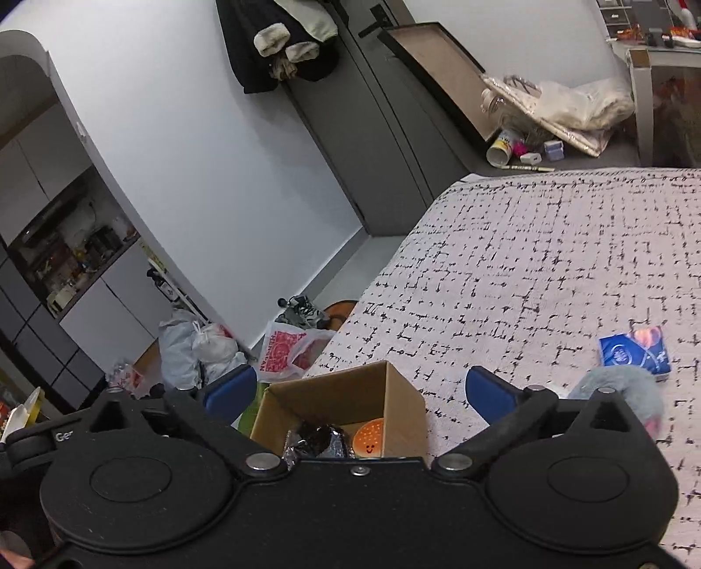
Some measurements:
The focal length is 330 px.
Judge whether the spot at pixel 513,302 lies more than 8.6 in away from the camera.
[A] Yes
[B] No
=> A
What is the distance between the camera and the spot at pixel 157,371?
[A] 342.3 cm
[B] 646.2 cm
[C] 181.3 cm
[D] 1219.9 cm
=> C
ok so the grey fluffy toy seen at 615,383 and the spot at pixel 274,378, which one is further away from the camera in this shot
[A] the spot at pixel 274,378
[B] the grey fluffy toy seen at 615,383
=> A
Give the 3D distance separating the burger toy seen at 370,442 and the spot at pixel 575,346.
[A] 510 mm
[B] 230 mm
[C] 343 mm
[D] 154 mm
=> B
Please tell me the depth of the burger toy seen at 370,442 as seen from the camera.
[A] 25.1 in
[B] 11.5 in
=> B
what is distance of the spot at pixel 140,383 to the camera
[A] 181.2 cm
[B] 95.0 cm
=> A
